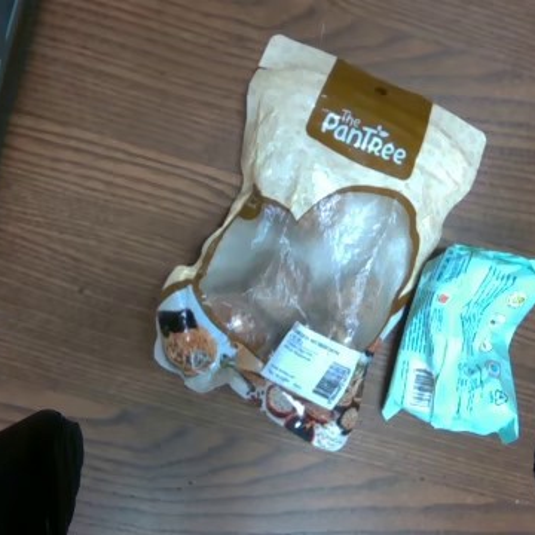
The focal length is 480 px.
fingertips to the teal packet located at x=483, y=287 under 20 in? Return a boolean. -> True
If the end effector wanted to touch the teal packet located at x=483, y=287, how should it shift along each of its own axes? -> Go 10.6 cm right, 6.4 cm down and 18.1 cm forward.
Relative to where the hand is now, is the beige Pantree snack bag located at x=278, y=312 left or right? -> Left, I think.
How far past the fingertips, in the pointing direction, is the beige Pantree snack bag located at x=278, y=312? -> 16.6 cm ahead.
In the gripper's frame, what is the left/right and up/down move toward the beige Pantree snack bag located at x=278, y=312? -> It's 1.4 cm left and 7.2 cm down.
